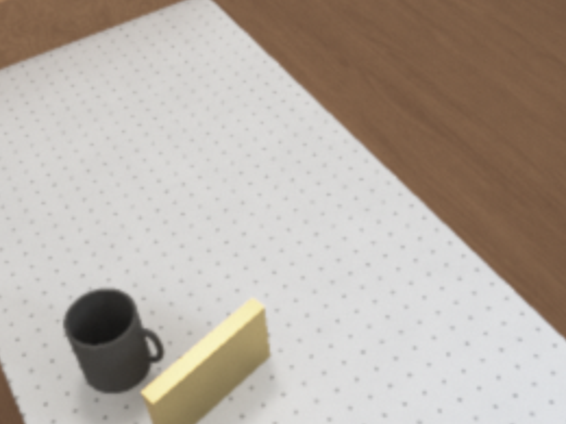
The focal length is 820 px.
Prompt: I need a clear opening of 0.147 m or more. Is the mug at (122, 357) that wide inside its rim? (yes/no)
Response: No

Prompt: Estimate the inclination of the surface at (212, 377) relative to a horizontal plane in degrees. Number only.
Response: 90

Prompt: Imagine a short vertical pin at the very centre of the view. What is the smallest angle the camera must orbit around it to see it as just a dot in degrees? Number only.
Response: 44

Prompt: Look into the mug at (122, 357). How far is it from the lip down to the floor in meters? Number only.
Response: 0.101

